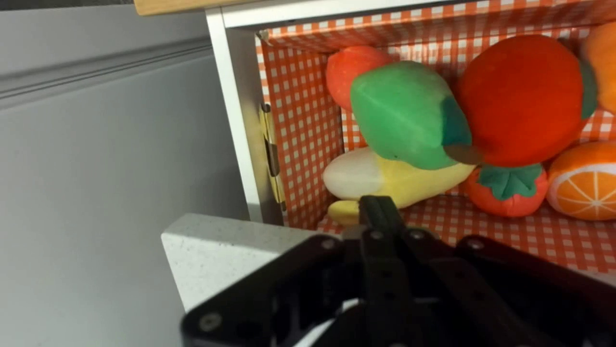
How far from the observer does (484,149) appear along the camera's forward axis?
0.730 ft

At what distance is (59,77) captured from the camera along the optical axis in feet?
0.851

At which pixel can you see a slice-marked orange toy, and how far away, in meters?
[589, 185], 0.235 meters

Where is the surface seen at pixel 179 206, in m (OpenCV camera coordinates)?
(-0.138, 0.034, 0.376)

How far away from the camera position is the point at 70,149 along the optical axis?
0.268 metres

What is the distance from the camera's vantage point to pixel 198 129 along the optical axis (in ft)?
1.288

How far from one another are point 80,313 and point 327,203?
0.732ft

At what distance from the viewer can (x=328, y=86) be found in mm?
271

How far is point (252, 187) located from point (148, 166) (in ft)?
0.373

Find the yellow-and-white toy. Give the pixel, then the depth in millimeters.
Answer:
(419, 183), 266 millimeters

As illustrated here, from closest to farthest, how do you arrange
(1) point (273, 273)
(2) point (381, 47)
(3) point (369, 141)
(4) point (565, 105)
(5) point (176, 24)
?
(1) point (273, 273) → (4) point (565, 105) → (3) point (369, 141) → (2) point (381, 47) → (5) point (176, 24)

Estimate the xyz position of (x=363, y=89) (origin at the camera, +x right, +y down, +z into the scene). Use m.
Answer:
(0.035, -0.055, 0.229)

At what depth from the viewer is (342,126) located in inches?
12.65

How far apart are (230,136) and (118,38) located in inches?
6.79

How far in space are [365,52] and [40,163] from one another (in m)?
0.244

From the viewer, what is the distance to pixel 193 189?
39.2 cm

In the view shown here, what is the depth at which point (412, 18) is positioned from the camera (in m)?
0.190

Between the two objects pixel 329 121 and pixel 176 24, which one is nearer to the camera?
pixel 329 121

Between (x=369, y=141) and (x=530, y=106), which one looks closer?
(x=530, y=106)
